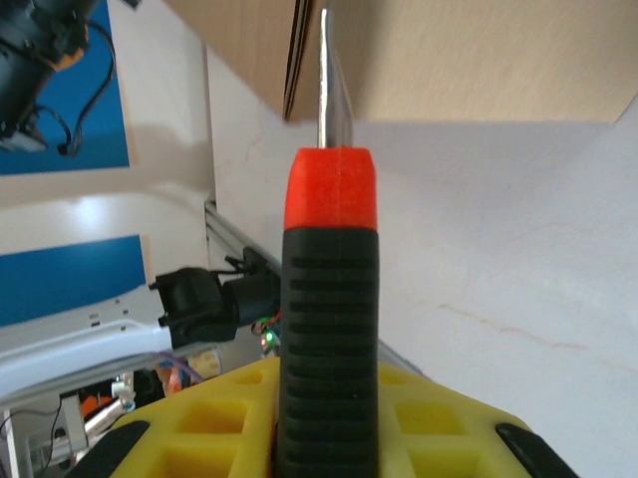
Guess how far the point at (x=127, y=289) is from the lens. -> 72.9 cm
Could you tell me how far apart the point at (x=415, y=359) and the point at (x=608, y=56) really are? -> 24.0 cm
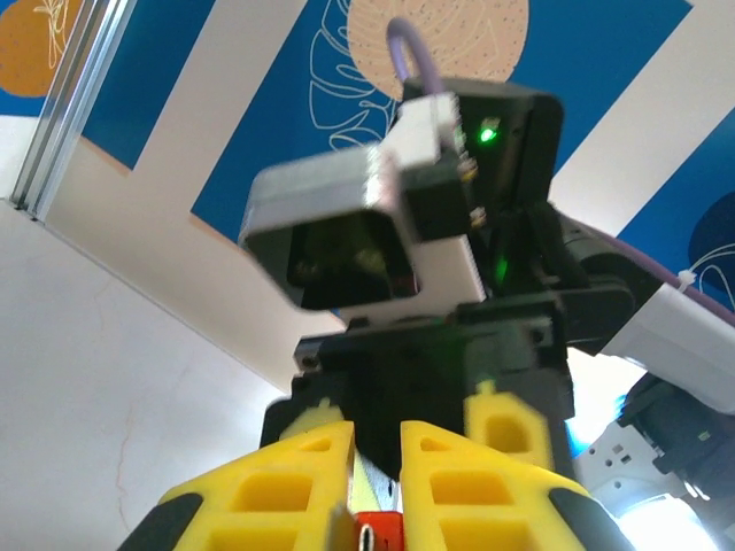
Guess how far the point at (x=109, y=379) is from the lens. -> 53.1 cm
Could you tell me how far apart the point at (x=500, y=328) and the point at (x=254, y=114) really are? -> 61.2 cm
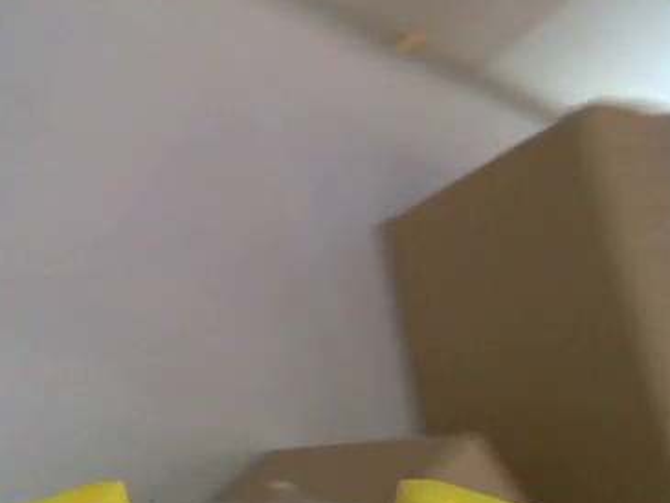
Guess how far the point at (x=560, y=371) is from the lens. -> 33.6 cm
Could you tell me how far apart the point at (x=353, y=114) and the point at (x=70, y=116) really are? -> 18.6 cm
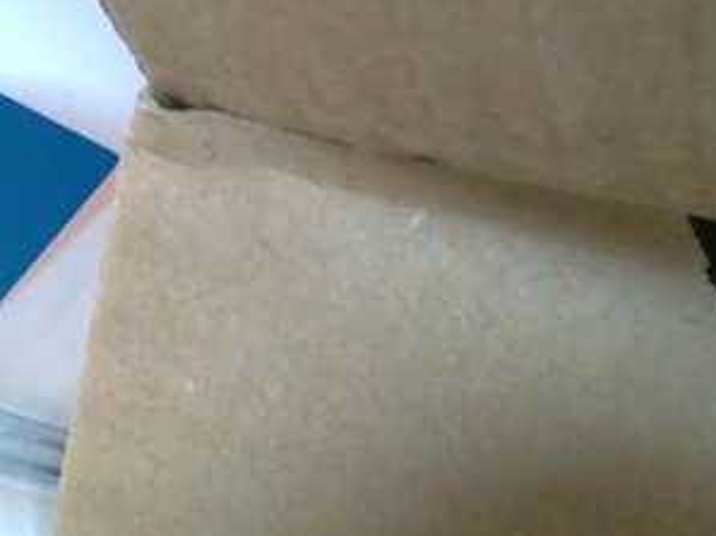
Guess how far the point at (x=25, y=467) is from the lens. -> 75.0 cm
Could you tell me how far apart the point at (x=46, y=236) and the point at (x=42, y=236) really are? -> 0.3 cm
